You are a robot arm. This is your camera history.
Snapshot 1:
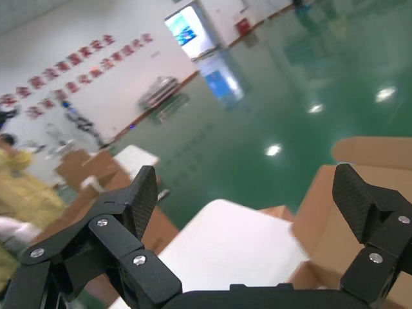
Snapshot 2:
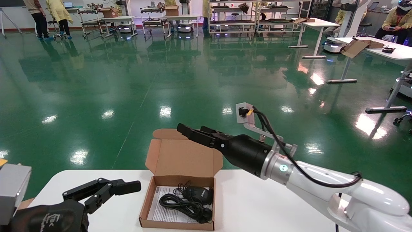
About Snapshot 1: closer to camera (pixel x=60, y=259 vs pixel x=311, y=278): pixel x=60, y=259
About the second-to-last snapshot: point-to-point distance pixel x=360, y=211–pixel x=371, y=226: 0.008 meters
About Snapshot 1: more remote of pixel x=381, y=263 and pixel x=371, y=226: pixel x=371, y=226
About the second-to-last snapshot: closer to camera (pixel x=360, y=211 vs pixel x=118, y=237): pixel x=118, y=237
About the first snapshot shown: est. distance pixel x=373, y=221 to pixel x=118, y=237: 0.097 meters
